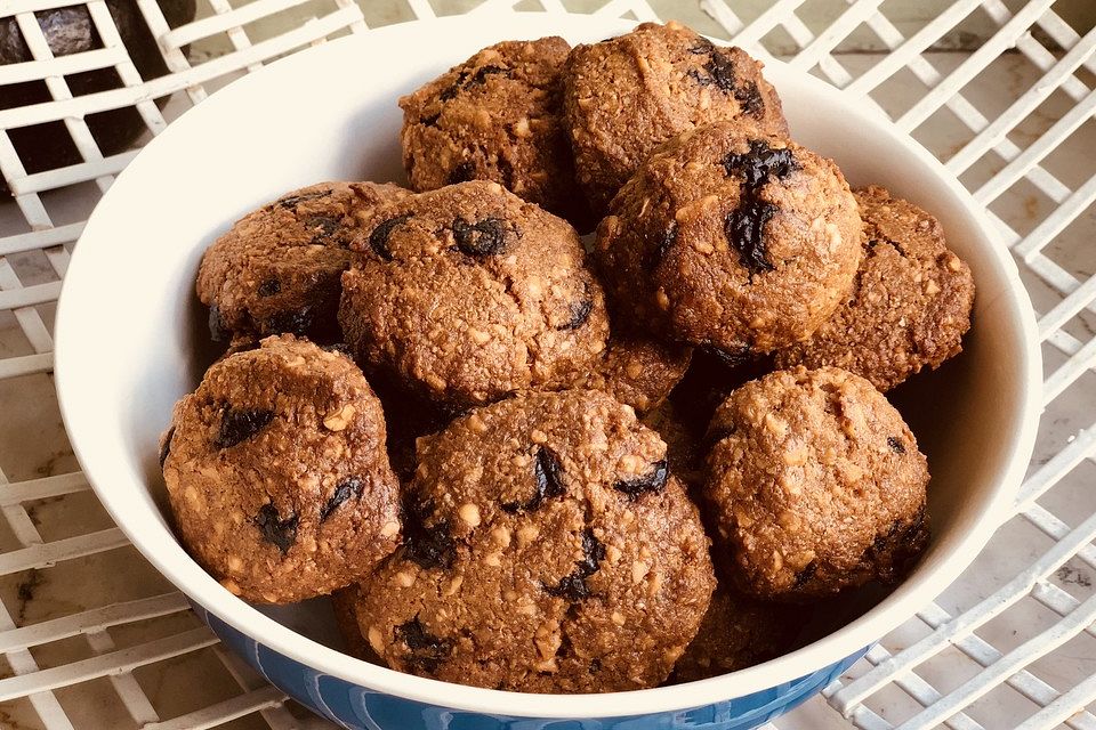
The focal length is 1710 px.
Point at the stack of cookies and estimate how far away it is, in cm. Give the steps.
Location: (571, 376)
Endpoints: (166, 473), (970, 285)
Apparent span = √((970 − 166)² + (473 − 285)²) = 826 px
Physical span ≈ 16.3 cm
Distance from the camera = focal length × physical span / apparent span = 1710 × 16.3 / 826 = 33.7 cm
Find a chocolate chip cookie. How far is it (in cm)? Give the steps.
Location: (542, 554)
Endpoints: (357, 606), (693, 510)
Apparent span = √((693 − 357)² + (606 − 510)²) = 349 px
Physical span ≈ 6.5 cm
Distance from the camera = focal length × physical span / apparent span = 1710 × 6.5 / 349 = 31.8 cm
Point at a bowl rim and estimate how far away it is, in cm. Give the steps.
Location: (548, 703)
Endpoints: (62, 415), (1007, 504)
Apparent span = √((1007 − 62)² + (504 − 415)²) = 949 px
Physical span ≈ 17.5 cm
Distance from the camera = focal length × physical span / apparent span = 1710 × 17.5 / 949 = 31.5 cm
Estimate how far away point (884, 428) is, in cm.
33.6
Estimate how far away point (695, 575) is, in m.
0.321
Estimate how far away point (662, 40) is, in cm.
37.1
